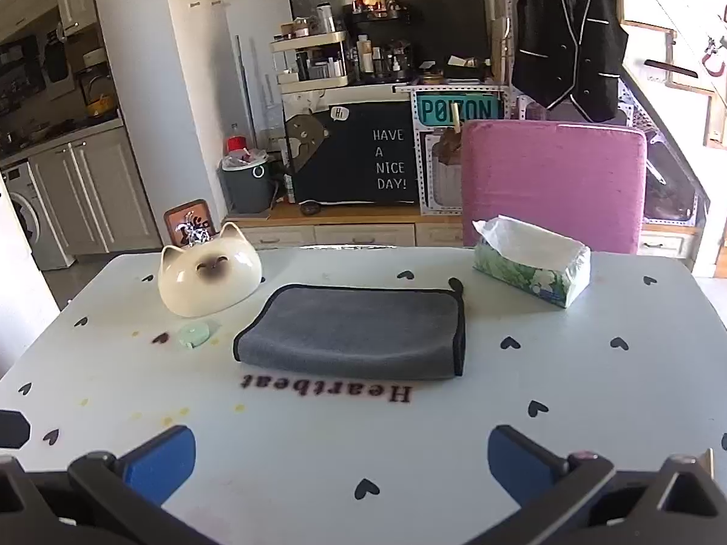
The grey towel seen at column 320, row 330 is the destination. Which way should the tissue box seen at column 525, row 256 be pushed: left or right? Answer: left
Is the cream cat-shaped dish seen at column 206, row 278 too wide for a 5 cm grip? Answer: yep
In the frame, is the grey towel seen at column 320, row 330 to the right or to the left of the cream cat-shaped dish seen at column 206, row 278? Answer: right
